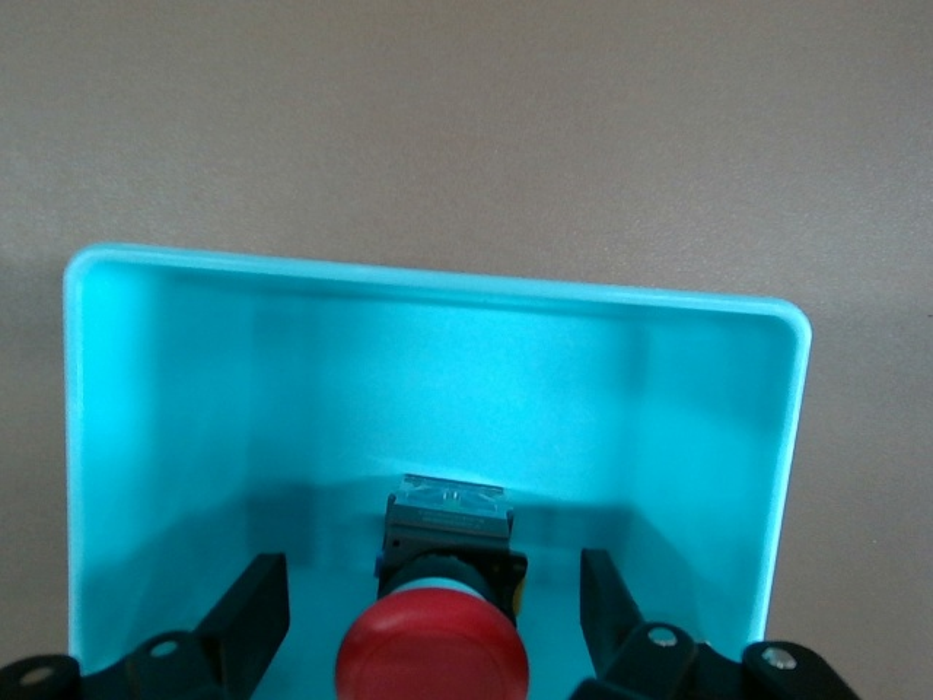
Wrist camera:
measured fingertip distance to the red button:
6.1 centimetres
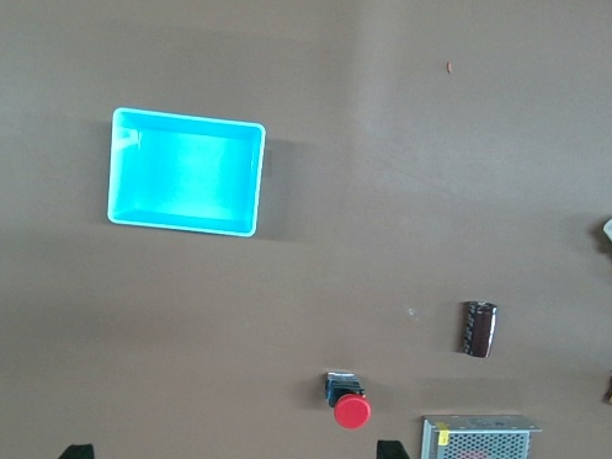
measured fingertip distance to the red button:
36.0 centimetres
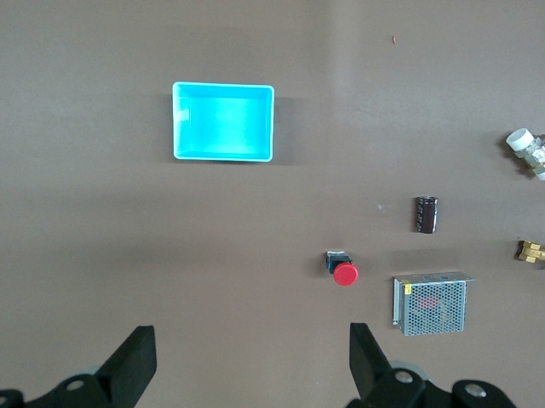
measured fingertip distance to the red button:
37.6 centimetres
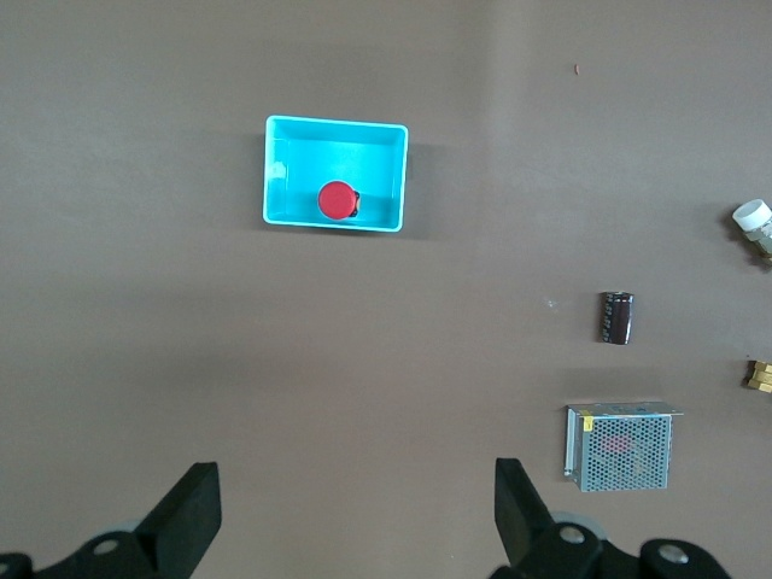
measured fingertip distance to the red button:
34.9 centimetres
